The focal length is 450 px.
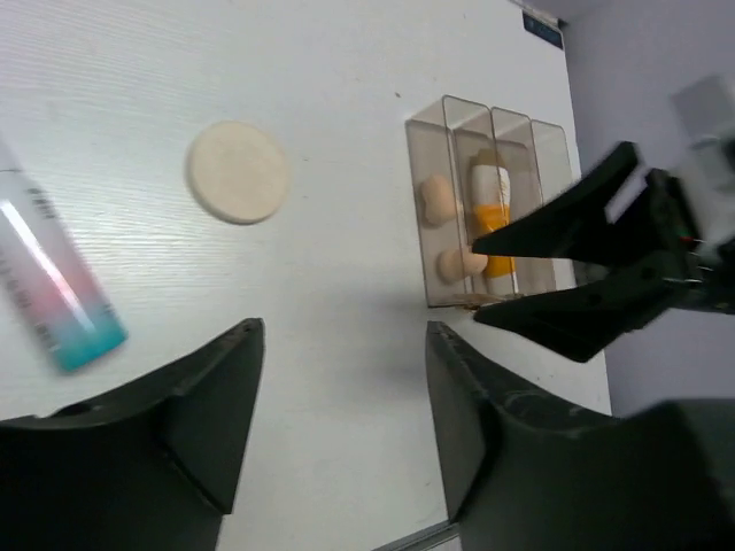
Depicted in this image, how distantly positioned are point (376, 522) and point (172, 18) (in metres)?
0.496

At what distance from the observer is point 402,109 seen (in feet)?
1.722

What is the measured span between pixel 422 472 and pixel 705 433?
482mm

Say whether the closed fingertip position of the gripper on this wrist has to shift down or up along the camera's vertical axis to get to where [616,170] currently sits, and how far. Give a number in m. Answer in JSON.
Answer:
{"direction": "up", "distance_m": 0.082}

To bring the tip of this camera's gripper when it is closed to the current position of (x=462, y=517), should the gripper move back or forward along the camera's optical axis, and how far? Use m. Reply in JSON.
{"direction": "back", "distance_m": 0.052}

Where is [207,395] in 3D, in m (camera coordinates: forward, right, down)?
(0.097, -0.033, 0.025)

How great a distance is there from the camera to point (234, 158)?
389 mm

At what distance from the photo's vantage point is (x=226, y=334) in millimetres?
127

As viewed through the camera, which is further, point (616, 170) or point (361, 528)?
point (361, 528)

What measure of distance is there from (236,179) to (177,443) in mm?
334

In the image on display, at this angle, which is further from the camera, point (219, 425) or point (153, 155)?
point (153, 155)

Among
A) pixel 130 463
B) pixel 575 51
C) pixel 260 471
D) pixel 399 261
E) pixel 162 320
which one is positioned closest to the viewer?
pixel 130 463

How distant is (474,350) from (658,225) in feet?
0.618

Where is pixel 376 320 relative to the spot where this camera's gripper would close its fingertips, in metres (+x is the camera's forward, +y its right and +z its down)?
(0.316, 0.023, 0.025)

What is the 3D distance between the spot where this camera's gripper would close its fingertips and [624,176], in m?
0.218

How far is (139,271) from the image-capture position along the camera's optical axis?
345 mm

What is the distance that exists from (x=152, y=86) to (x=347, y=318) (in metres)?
0.265

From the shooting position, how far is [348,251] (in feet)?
1.498

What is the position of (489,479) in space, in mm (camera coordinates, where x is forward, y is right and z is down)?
(77, 22, 34)

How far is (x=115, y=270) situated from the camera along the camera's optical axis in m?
0.335

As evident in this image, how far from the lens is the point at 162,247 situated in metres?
0.356

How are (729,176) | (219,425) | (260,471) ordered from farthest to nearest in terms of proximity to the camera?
1. (260,471)
2. (729,176)
3. (219,425)

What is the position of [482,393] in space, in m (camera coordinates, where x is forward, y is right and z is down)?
(0.086, 0.024, 0.022)

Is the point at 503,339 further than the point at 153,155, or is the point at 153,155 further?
the point at 503,339

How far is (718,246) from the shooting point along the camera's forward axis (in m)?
0.246

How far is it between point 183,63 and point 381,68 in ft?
0.748

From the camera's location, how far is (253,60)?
422mm
